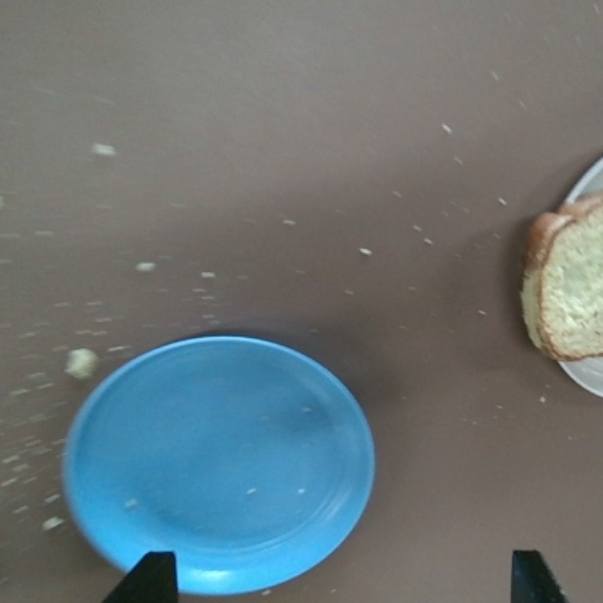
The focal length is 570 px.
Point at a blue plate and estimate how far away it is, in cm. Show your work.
Location: (223, 451)
Endpoints: (65, 465), (373, 465)
Size in pixels = 373 - 65 = 308 px
True size ~ 19.9 cm
Distance from the camera = focal length * true size / size in pixels = 570 * 19.9 / 308 = 36.8 cm
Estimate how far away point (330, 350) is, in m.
0.390
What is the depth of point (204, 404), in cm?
37.8
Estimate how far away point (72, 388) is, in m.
0.363
